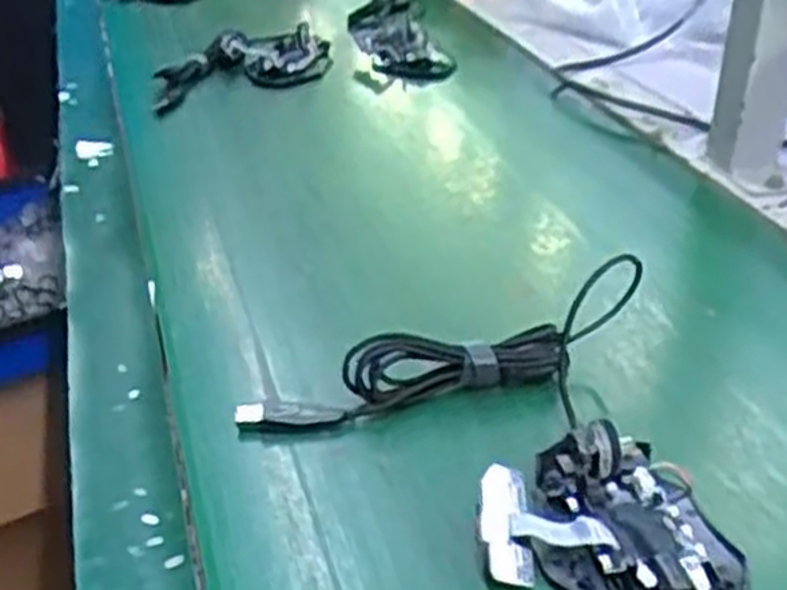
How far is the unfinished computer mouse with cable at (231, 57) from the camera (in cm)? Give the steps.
Opposite edges: (157, 80), (330, 42)
Real size ≈ 16.8 cm
Size in the image = sqrt((330 - 157)^2 + (80 - 42)^2) = 177 px
Focal length ≈ 1030 px
Depth = focal length * real size / size in the image = 1030 * 16.8 / 177 = 97.8 cm
